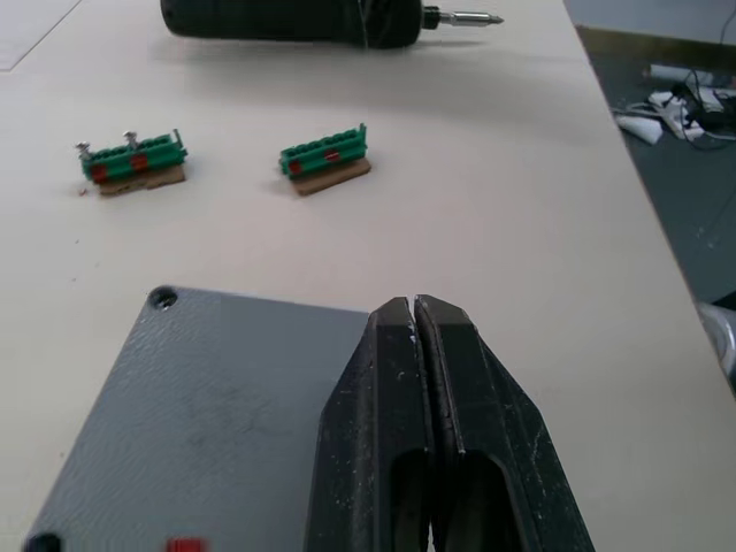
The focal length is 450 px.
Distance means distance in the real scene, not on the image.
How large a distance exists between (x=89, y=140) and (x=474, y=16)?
0.271 metres

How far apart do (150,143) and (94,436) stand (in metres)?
0.163

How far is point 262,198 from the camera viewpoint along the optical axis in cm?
23.4

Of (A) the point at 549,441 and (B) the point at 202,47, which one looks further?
(B) the point at 202,47

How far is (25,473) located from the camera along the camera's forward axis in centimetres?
14.6

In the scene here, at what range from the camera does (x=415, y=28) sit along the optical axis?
298 mm

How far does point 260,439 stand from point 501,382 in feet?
0.205

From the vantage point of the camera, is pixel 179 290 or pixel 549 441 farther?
pixel 179 290

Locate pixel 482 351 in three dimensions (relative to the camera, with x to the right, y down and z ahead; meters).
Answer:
(0.018, 0.012, 0.072)

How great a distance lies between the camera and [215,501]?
9.7 cm

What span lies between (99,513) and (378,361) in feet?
0.246

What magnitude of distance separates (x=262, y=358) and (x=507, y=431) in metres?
0.074

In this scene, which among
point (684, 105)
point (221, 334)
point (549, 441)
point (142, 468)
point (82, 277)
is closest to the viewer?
point (549, 441)

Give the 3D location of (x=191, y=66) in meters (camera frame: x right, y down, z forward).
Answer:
(-0.119, -0.141, 0.301)

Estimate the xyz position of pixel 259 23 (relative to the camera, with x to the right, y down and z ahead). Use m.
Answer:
(-0.069, -0.159, 0.283)

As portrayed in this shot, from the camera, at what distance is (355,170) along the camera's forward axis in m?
0.241

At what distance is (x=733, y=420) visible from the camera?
18.0 cm

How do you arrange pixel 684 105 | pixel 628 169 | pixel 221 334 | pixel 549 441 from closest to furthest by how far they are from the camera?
1. pixel 549 441
2. pixel 221 334
3. pixel 628 169
4. pixel 684 105

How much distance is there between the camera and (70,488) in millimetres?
98

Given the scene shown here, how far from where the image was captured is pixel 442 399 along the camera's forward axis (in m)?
0.064

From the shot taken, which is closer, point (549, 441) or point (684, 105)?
point (549, 441)

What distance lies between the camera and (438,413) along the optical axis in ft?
0.208

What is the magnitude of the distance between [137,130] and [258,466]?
0.230m
